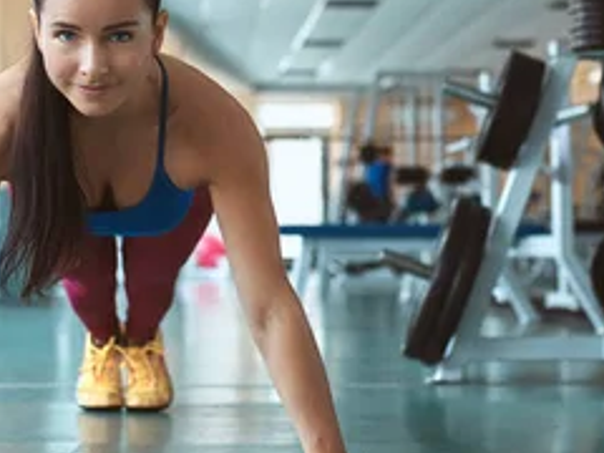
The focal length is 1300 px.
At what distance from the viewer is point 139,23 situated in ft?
4.56

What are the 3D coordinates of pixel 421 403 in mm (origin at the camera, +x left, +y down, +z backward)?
(-237, 352, -2653)

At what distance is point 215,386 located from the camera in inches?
115

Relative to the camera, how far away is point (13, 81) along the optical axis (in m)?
1.56

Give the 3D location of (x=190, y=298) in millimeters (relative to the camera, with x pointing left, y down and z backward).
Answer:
(536, 341, -6238)

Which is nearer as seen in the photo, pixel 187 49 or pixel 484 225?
pixel 484 225

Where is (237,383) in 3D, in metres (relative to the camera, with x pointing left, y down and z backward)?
(0.15, 0.35, -2.98)

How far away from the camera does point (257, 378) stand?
10.1 feet

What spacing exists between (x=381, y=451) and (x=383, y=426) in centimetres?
27

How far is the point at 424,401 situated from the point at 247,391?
393 millimetres

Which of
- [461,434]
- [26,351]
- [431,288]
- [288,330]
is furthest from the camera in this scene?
[26,351]

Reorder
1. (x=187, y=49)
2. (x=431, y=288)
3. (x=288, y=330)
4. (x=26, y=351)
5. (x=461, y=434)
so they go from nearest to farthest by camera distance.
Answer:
(x=288, y=330)
(x=461, y=434)
(x=431, y=288)
(x=26, y=351)
(x=187, y=49)

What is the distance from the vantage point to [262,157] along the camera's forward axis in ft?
5.22

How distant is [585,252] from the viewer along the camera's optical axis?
6.24 metres

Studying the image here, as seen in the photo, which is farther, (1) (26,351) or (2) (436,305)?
(1) (26,351)

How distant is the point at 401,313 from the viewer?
5.41m

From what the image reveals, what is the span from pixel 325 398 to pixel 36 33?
1.77ft

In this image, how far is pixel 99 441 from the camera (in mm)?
2125

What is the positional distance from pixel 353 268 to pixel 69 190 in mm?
6434

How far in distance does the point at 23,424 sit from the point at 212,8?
1023cm

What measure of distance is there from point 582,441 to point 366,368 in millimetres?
1185

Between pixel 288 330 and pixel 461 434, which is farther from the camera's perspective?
pixel 461 434

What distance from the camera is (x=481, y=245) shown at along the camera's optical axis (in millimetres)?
2889
